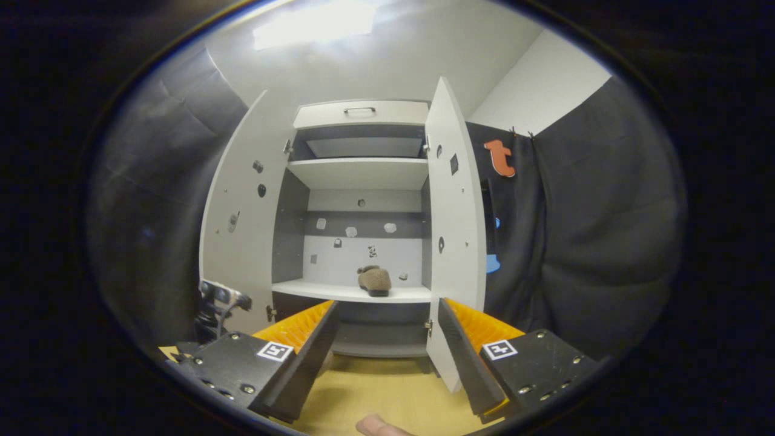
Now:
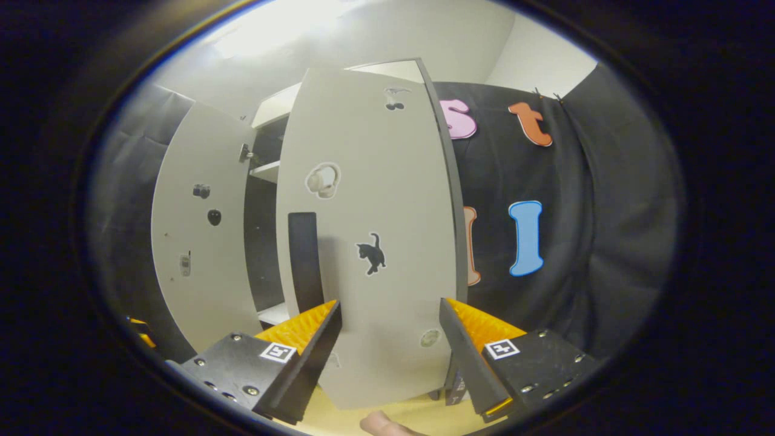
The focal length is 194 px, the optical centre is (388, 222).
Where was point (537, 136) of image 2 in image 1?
[503, 168]
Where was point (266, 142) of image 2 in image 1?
[299, 142]
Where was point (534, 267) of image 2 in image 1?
[493, 269]
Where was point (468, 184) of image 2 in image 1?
hidden
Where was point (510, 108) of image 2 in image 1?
[485, 144]
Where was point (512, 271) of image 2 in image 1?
hidden
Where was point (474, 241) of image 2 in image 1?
hidden
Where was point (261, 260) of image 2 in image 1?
[281, 238]
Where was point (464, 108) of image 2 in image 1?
hidden
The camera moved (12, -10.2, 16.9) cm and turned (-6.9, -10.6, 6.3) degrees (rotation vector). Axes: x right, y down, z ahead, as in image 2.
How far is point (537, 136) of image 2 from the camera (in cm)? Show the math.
Same point in image 1: (503, 168)
Lens distortion: too large to triangulate
Depth ≈ 56.1 cm
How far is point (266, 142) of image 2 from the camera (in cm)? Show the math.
Same point in image 1: (299, 142)
Lens distortion: too large to triangulate
Depth ≈ 46.6 cm
